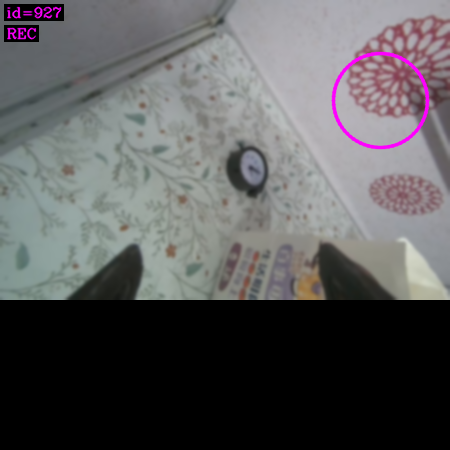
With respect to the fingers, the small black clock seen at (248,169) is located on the right.
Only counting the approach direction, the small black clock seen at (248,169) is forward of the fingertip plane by two hundred seventy-two millimetres.
